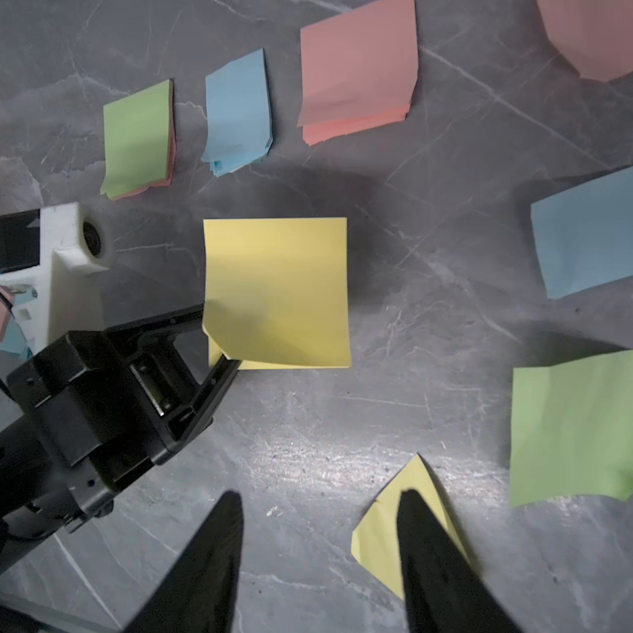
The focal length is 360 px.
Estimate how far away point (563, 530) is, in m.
0.200
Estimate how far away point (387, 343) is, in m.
0.231
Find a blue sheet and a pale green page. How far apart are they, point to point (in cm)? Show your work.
Blue sheet: at (615, 227), depth ≈ 18.3 cm
Pale green page: at (580, 427), depth ≈ 19.3 cm
Gap across the image ≈ 10.0 cm
Depth gap = 19.3 - 18.3 = 1.0 cm
Straight-line distance = √(gap across the image² + depth gap²) = √(10.0² + 1.0²) = 10.0 cm
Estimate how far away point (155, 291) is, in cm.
30.0
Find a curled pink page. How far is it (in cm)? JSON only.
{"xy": [608, 36], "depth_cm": 18.5}
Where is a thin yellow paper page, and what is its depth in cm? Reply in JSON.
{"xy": [373, 542], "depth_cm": 23.8}
